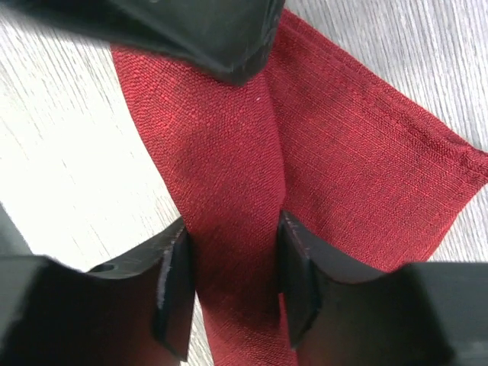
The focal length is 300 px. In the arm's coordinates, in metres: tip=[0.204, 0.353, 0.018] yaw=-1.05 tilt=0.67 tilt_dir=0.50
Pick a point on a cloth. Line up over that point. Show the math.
Cloth: at (317, 141)
Spot straight below the gripper: (239, 218)
Gap right in the image ≈ 0.038 m
Gap up in the image ≈ 0.038 m
Image right, in the arm's axes = (cos(yaw), sin(yaw)) = (cos(-1.05), sin(-1.05)) = (0.498, -0.867)
Image up, in the arm's axes = (-sin(yaw), cos(yaw)) = (0.867, 0.498)
Move = gap right × image right + gap up × image up = 0.038 × (0.498, -0.867) + 0.038 × (0.867, 0.498) = (0.052, -0.014) m
New position = tip + move = (0.204, 0.353) + (0.052, -0.014) = (0.256, 0.339) m
Distance to move = √(0.052² + (-0.014)²) = 0.054 m
Lined up before the move (within 0.02 m)? 0.054 ≥ 0.02, so no
